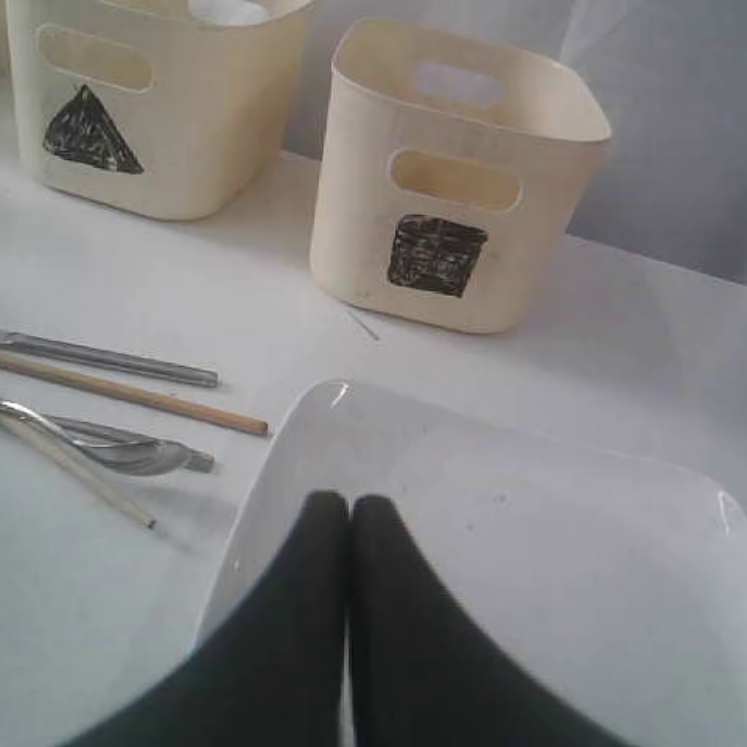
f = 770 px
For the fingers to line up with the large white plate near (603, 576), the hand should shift 0.120 m right.
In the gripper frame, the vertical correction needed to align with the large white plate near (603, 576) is 0.158 m down.
